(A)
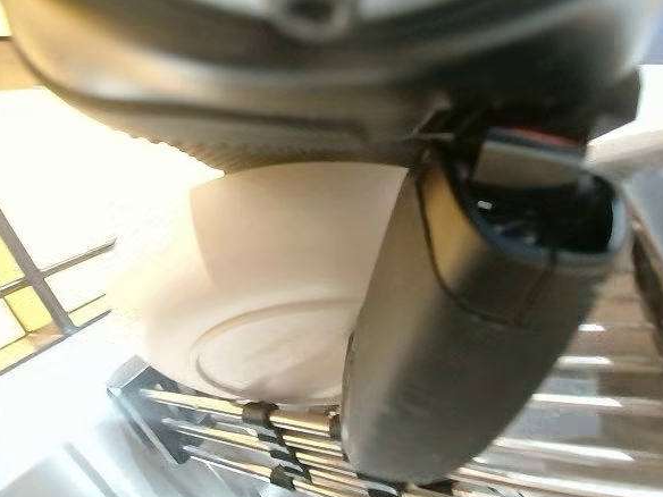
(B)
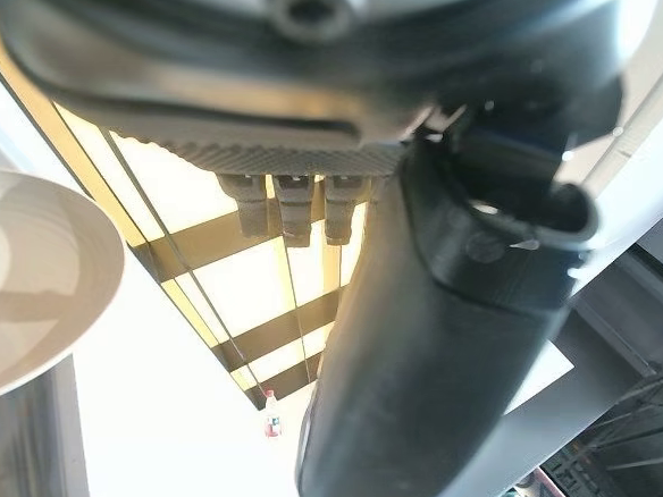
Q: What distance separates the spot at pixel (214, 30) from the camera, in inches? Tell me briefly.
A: The depth is 1.7in.
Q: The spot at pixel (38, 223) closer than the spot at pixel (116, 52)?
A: No.
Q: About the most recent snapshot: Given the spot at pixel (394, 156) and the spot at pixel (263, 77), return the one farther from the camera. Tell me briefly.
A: The spot at pixel (394, 156) sits farther back.
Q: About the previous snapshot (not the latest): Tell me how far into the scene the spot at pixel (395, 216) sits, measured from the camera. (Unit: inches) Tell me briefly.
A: Looks like 2.5in.
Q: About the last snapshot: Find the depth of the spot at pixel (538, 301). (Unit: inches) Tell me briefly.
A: It's roughly 2.1in from the lens.
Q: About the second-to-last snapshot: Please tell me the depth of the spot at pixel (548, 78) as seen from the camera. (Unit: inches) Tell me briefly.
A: Depth: 2.0in.
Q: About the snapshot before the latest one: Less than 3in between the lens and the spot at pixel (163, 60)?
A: Yes.
